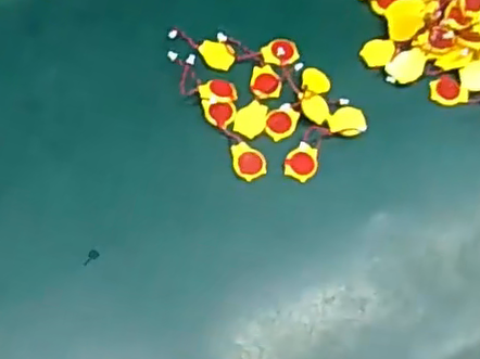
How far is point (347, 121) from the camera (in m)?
0.44
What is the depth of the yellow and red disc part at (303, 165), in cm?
42.8
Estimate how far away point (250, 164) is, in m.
0.42
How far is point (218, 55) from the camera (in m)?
0.45
